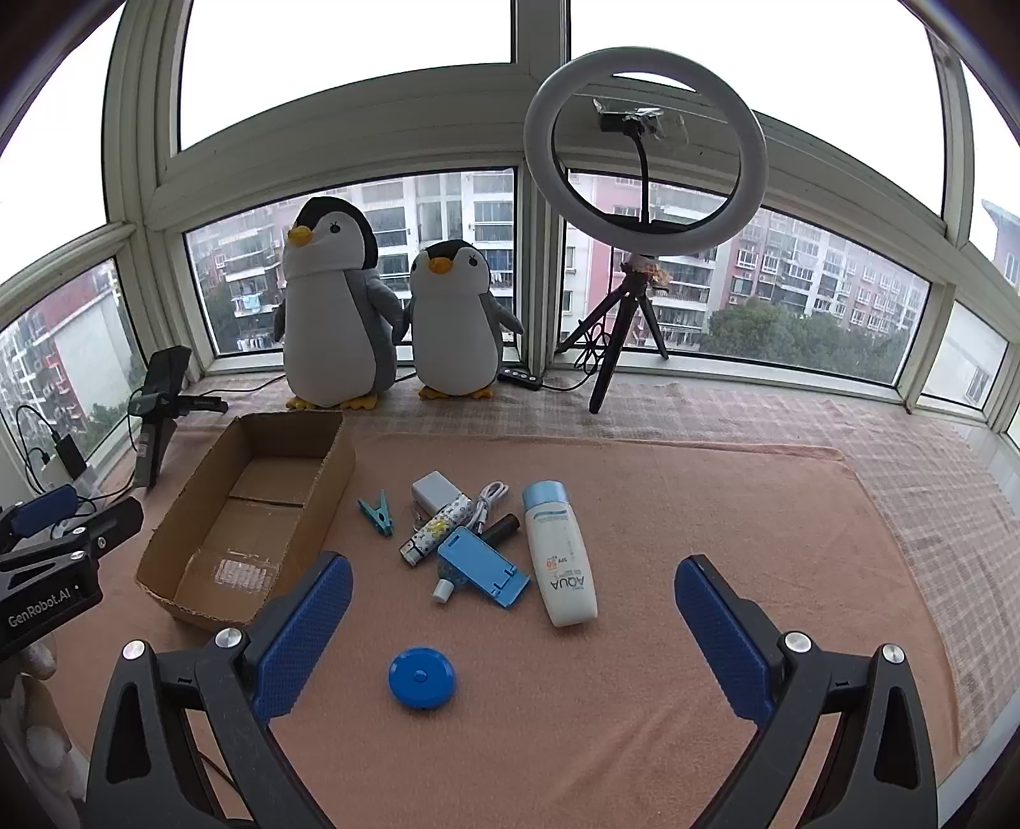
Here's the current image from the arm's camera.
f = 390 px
With x increasing toward the image's left edge, which of the white AQUA bottle located at [558, 551] or the teal clothespin has the larger x? the teal clothespin
Going left to right through the image, is the white AQUA bottle located at [558, 551] the first of the teal clothespin and the white AQUA bottle located at [558, 551] you would count? no
